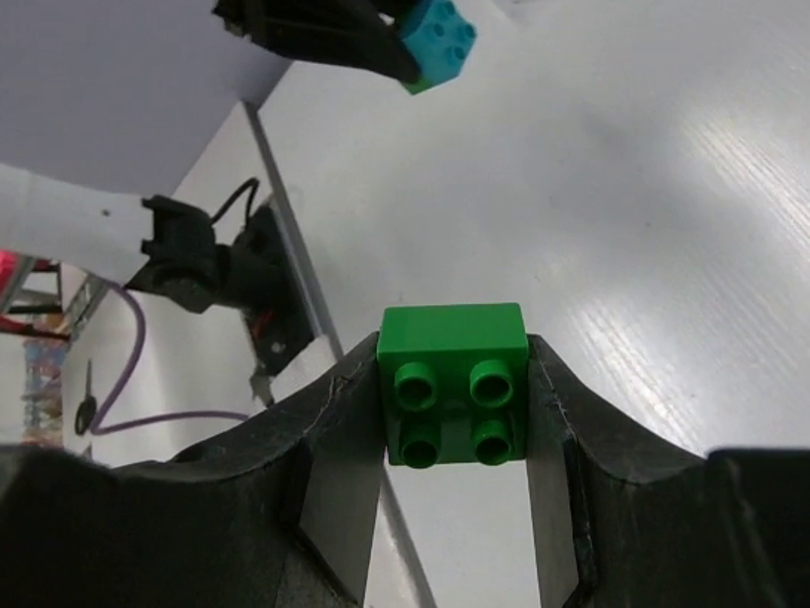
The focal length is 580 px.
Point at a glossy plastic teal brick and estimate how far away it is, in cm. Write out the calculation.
Position in the image: (438, 34)
Endpoints: (404, 20), (458, 73)
Size in pixels = √((458 − 404)² + (73 − 20)²) = 76 px
Real size ≈ 3.8 cm
Distance from the camera = focal length × real size ÷ size in pixels = 580 × 3.8 ÷ 76 = 29.0 cm
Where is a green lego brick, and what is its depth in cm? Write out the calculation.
Position in the image: (451, 361)
Endpoints: (451, 306), (457, 462)
Size in pixels = √((457 − 451)² + (462 − 306)²) = 156 px
Real size ≈ 3.5 cm
Distance from the camera = focal length × real size ÷ size in pixels = 580 × 3.5 ÷ 156 = 13.0 cm
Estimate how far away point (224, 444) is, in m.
0.08
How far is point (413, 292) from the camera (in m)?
0.49
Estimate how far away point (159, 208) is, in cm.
51.3
